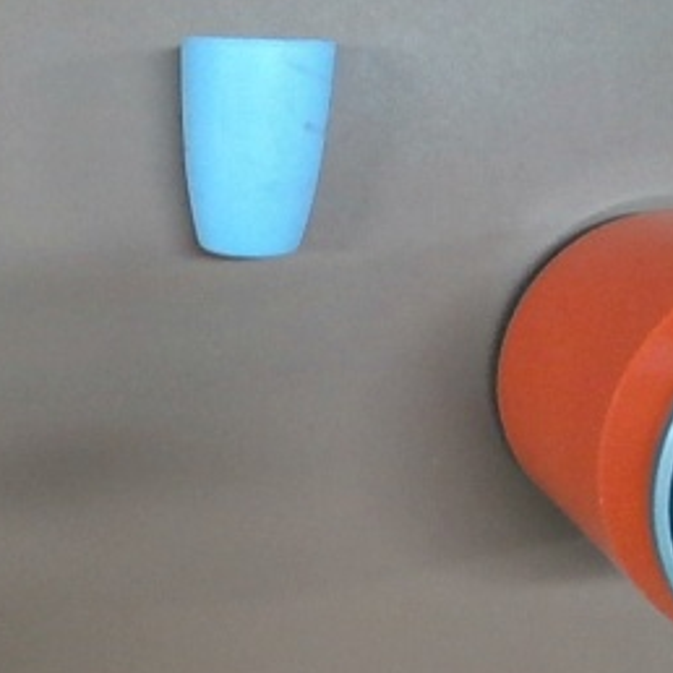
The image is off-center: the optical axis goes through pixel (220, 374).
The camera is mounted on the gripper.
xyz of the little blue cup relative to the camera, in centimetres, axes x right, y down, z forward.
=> 1.6, -11.1, 48.2
